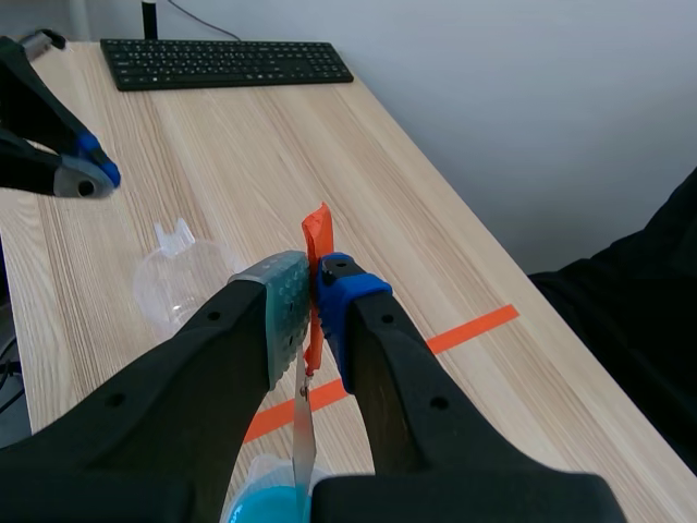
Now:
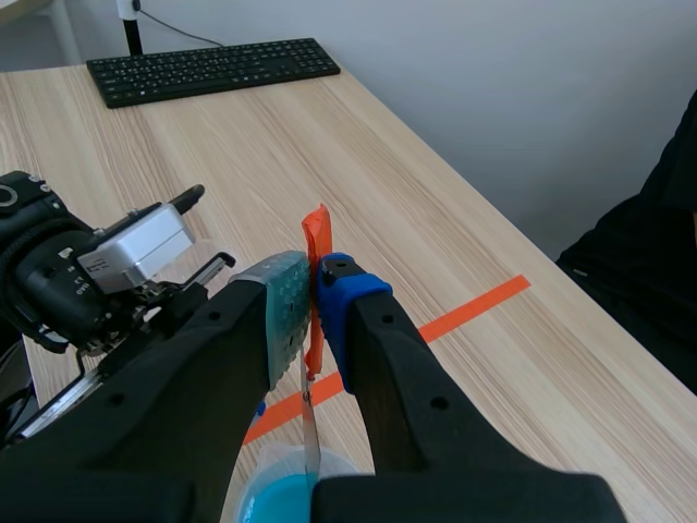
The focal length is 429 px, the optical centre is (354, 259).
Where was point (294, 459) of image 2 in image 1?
[280, 472]
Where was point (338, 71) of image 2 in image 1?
[351, 79]
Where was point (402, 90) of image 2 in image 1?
[411, 105]
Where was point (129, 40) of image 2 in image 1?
[145, 24]
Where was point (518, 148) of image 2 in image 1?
[517, 175]
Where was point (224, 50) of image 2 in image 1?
[241, 45]
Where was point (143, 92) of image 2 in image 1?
[155, 78]
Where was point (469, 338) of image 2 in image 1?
[456, 362]
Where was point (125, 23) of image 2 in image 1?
[144, 5]
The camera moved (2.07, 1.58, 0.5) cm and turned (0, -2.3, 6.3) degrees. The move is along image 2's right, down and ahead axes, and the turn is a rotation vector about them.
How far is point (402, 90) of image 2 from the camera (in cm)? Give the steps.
Match in image 1: (411, 105)
Lens distortion: small
With the camera's turn undone = (411, 105) rotated by (0, 2.3, -6.3) degrees = (411, 98)
Parallax in x = 411 - 402 = 9 px, too small to triangulate
Depth ~ 90.7 cm
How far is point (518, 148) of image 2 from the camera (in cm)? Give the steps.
Match in image 1: (517, 175)
Lens distortion: small
With the camera's turn undone = (517, 175) rotated by (0, 2.3, -6.3) degrees = (527, 155)
Parallax in x = 527 - 518 = 9 px, too small to triangulate
Depth ~ 96.4 cm
